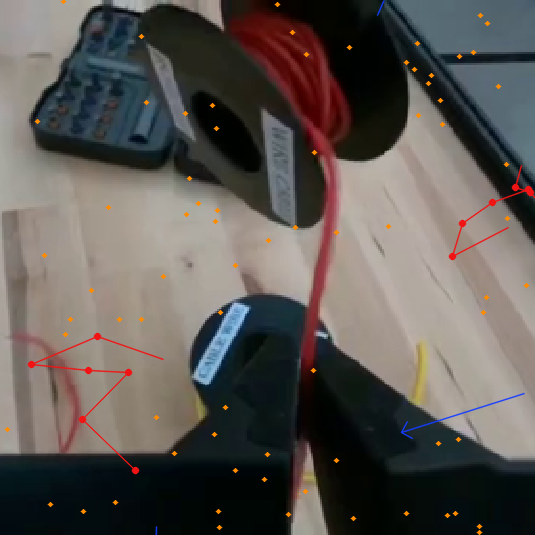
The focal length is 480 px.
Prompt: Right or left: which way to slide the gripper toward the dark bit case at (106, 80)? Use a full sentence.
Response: The lateral correction needed for the dark bit case at (106, 80) is to the left.

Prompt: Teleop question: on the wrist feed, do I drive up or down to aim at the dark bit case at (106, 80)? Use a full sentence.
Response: Going by the hand-eye camera, the hand must shift toward the dark bit case at (106, 80) up.

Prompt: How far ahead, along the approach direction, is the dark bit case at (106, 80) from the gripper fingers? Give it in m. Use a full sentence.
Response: Depth-wise, along the approach, the dark bit case at (106, 80) lies in front of the fingers by 0.275 meters.

